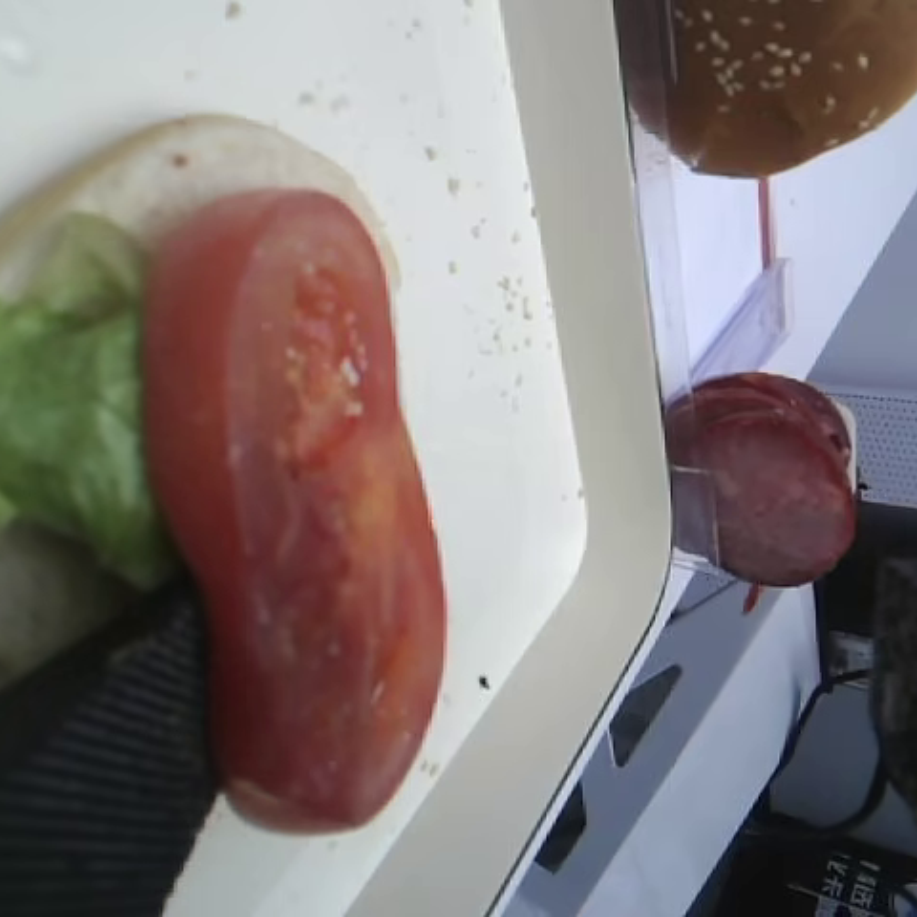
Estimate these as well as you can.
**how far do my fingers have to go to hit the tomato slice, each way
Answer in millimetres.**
Left by 34 mm; up by 24 mm; forward by 1 mm.

